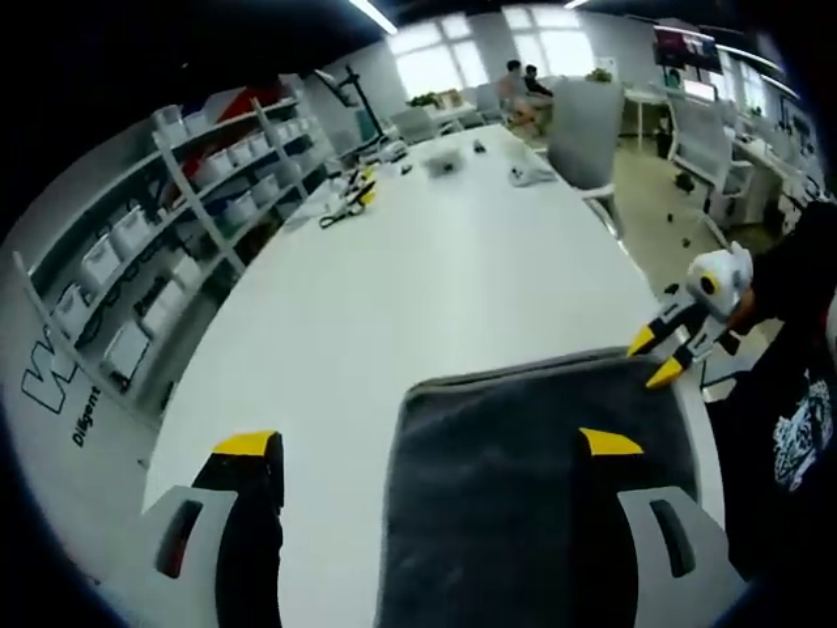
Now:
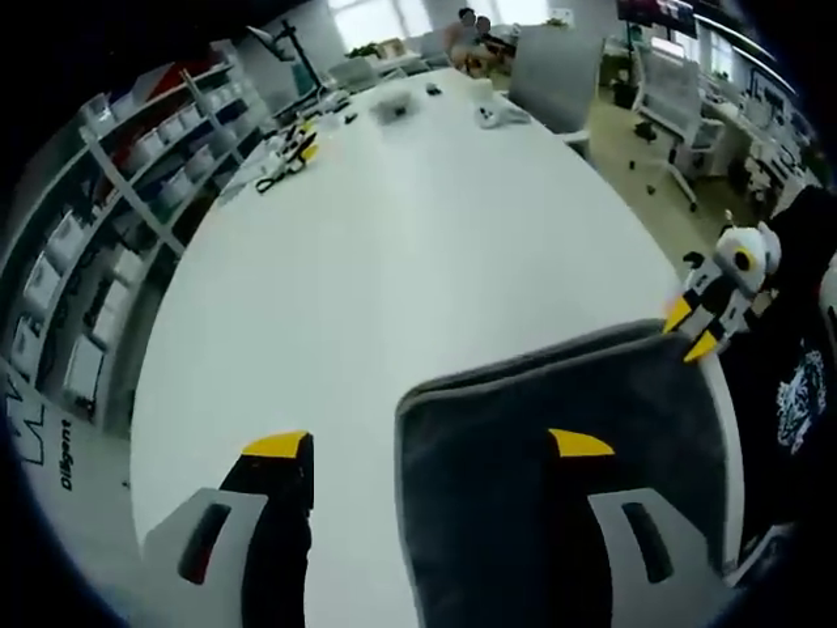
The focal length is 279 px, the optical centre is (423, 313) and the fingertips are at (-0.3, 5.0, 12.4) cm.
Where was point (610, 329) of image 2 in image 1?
[583, 352]
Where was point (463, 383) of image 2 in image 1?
[454, 383]
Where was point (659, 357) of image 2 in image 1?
[624, 377]
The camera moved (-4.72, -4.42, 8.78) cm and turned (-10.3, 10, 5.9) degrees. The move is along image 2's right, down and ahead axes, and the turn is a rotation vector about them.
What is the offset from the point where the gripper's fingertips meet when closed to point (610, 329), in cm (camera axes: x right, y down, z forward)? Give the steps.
Match in image 1: (583, 352)
Lens distortion: too large to triangulate
Estimated depth ≈ 24.0 cm
Right of the camera ≈ 19.3 cm
Down from the camera ≈ 1.6 cm
Offset = (right, down, depth) − fingertips = (19.3, 1.6, 24.0) − (-0.3, 5.0, 12.4) = (19.6, -3.4, 11.6) cm
Is that point where the fingertips would close? no
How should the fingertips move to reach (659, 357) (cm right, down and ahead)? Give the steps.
Match in image 1: (624, 377)
Lens distortion: too large to triangulate
Estimated depth ≈ 19.9 cm
Right of the camera ≈ 23.6 cm
Down from the camera ≈ 4.4 cm
Offset = (right, down, depth) − fingertips = (23.6, 4.4, 19.9) − (-0.3, 5.0, 12.4) = (23.9, -0.6, 7.5) cm
Is that point where the fingertips would close? no
